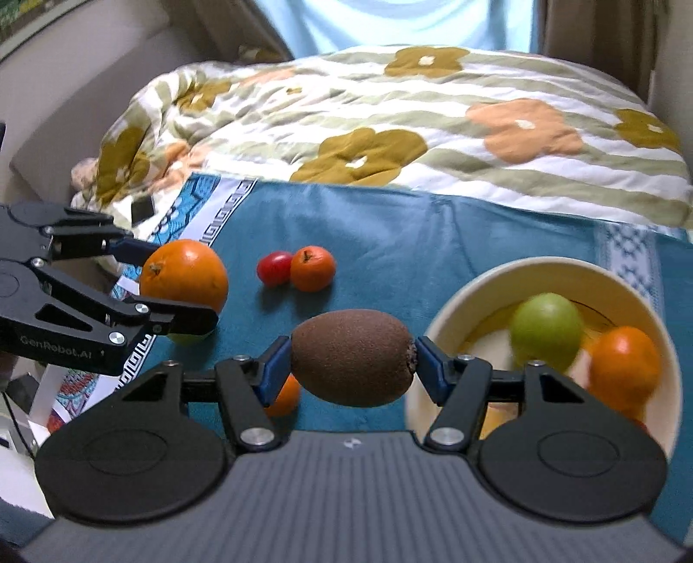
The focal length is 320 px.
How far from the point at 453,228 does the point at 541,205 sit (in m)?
0.352

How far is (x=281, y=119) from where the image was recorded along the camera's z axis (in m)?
0.882

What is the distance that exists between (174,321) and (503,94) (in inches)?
35.60

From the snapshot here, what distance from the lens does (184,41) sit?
1216 millimetres

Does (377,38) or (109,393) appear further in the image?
(377,38)

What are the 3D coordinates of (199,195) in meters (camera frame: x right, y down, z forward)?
(-0.211, -0.098, 0.411)

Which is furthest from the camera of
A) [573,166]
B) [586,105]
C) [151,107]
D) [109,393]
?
[151,107]

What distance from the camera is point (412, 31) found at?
1160mm

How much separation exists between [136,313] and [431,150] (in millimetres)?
642

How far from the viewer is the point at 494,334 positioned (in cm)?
21.2

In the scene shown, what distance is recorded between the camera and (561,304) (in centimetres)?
16.5

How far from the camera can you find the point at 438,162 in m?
0.616

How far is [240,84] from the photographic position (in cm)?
106.7

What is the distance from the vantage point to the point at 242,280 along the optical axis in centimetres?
30.6

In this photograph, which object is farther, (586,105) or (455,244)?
(586,105)

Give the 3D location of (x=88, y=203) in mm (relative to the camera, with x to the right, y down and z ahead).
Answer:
(-957, -227, 873)

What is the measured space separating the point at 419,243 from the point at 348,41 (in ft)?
4.841

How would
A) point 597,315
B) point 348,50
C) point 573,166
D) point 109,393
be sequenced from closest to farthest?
point 597,315 → point 109,393 → point 573,166 → point 348,50

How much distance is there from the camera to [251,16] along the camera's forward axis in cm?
118.6

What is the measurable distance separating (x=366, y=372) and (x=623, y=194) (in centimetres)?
65.6

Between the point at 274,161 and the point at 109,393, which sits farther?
the point at 274,161

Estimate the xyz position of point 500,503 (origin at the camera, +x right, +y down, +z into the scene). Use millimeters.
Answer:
(24, 38, 37)

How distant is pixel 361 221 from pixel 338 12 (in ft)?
4.716
